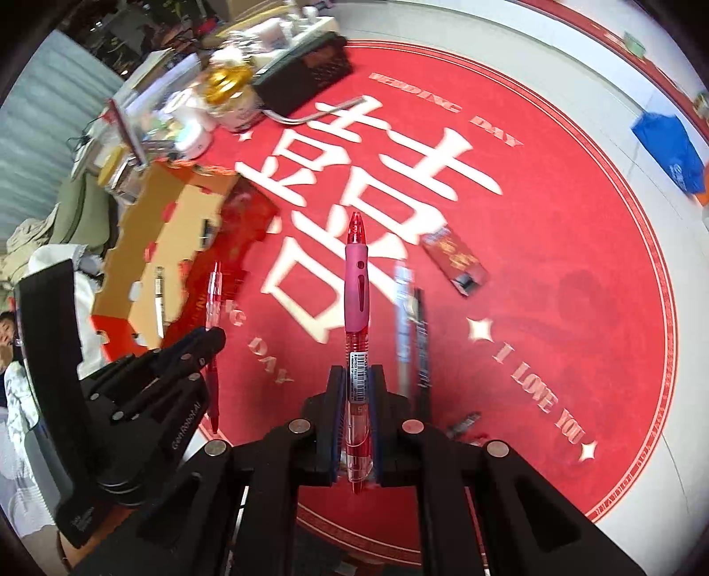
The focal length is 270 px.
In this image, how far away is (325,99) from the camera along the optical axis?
336 mm

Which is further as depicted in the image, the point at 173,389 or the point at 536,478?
the point at 173,389

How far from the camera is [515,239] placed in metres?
0.238

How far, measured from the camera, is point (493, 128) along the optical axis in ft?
0.857

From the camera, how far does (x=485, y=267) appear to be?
0.243 m

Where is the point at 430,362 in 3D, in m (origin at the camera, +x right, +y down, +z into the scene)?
(0.068, 0.056, 0.243)

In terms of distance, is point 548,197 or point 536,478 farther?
point 548,197

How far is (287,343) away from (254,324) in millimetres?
49

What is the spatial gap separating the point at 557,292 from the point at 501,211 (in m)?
0.102

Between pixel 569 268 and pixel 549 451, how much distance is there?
0.188 metres

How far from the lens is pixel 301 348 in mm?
278

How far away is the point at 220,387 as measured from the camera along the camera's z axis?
0.299 metres

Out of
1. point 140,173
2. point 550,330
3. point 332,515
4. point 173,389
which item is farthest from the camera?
point 140,173

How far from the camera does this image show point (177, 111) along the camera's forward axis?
31.8 centimetres

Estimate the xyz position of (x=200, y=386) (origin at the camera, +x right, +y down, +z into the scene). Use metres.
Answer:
(-0.083, 0.044, 0.123)

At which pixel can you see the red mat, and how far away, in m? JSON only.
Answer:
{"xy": [554, 248], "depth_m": 0.226}

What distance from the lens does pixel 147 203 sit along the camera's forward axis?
13.08 inches

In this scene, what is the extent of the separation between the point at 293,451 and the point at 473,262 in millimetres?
225

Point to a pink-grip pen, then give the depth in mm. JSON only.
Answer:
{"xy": [356, 292], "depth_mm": 122}
